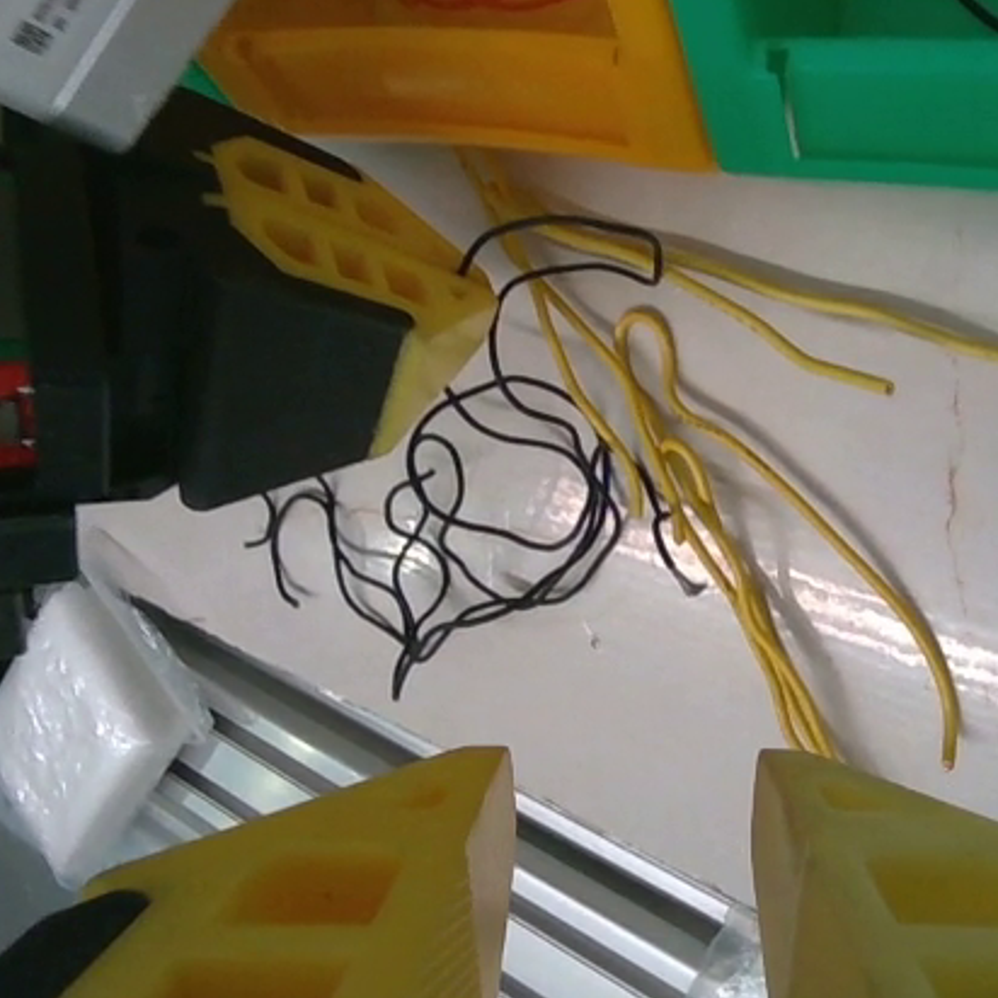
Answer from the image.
Operator: How much does the wrist need to advance for the fingertips to be even with the orange bin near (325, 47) in m? Number only.
Robot: 0.143
Operator: To aim at the orange bin, where should the TCP go, across and up or down in m?
Robot: left by 0.064 and up by 0.059
